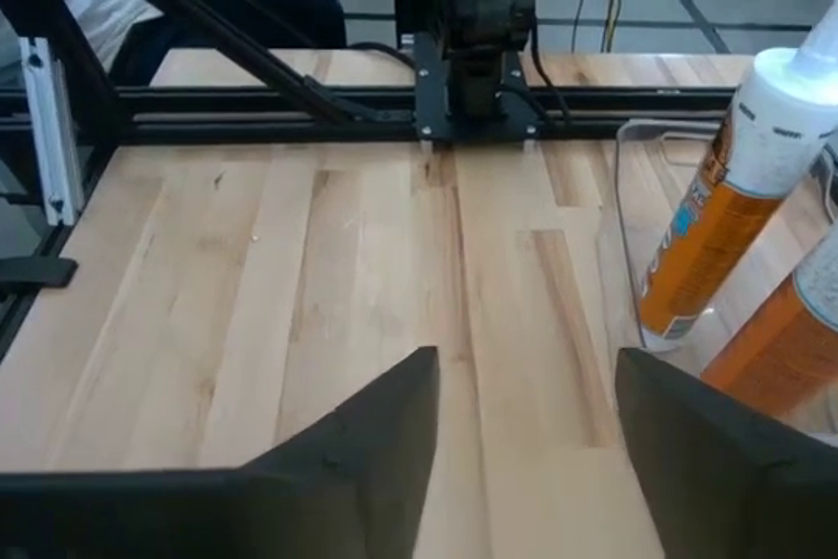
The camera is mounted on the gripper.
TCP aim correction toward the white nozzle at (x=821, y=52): Right: 13.2 cm, up: 7.3 cm
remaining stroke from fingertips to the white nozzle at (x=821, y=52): 13.6 cm
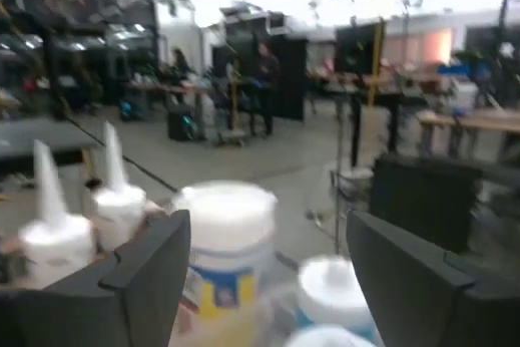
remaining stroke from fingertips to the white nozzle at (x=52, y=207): 13.4 cm
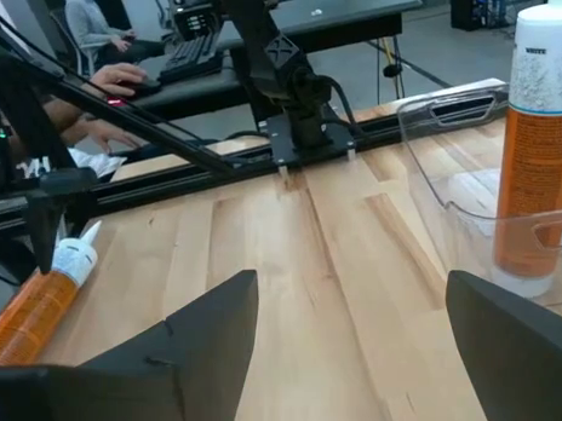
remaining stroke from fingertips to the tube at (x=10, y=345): 18.9 cm
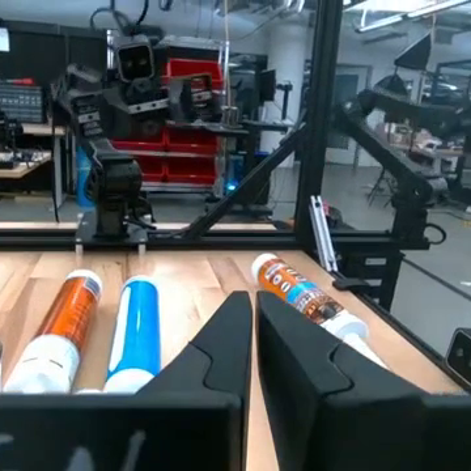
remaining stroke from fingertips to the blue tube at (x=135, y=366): 18.9 cm
